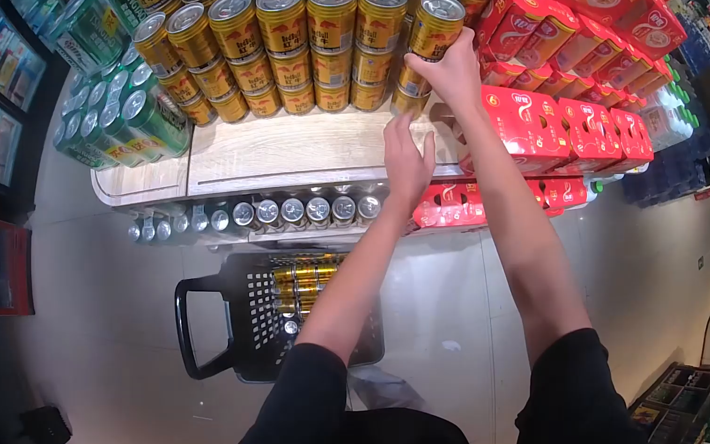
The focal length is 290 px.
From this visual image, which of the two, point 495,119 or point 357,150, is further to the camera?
point 357,150

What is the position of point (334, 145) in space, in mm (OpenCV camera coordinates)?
(-39, -140, 518)

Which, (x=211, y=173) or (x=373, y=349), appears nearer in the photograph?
(x=211, y=173)

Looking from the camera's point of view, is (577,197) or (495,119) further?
(577,197)

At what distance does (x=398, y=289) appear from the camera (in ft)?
4.568

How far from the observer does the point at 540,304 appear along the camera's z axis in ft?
0.805

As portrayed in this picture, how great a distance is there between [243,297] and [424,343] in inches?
38.71

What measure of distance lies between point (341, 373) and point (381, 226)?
22.2 cm

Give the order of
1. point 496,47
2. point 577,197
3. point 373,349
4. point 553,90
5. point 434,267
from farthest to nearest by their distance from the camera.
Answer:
point 434,267 → point 373,349 → point 577,197 → point 553,90 → point 496,47

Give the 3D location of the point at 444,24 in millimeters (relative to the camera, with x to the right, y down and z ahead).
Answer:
(107, -251, 292)

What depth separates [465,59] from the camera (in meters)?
0.315

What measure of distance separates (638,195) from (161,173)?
288.5cm

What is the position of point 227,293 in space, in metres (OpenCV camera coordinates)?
(-0.366, 0.205, 0.752)

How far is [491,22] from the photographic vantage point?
0.327m

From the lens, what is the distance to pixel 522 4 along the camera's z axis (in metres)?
0.257

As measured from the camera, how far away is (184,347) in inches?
19.57

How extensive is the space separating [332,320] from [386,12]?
39.4 cm

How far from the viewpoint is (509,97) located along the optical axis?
1.371ft

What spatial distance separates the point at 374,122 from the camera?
53.0cm

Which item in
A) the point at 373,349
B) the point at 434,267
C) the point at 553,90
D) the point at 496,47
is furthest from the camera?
the point at 434,267

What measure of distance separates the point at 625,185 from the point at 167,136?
2662 mm

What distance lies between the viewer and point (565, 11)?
10.39 inches

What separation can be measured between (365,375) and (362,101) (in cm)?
94.7
